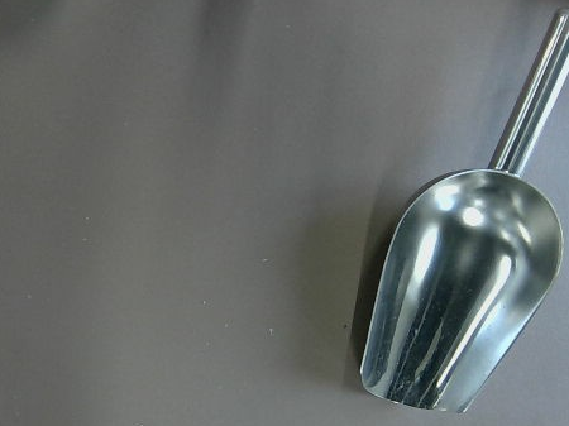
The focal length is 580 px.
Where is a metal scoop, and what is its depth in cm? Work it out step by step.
Pixel: (471, 268)
Endpoints: (439, 180), (562, 250)
Size in pixels = sqrt((562 - 439)**2 + (250 - 180)**2) = 142 px
Physical size ~ 8.0 cm
Distance from the camera = focal length * physical size / size in pixels = 580 * 8.0 / 142 = 32.7 cm
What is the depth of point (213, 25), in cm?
34.2
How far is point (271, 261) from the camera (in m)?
0.35
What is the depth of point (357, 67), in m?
0.35
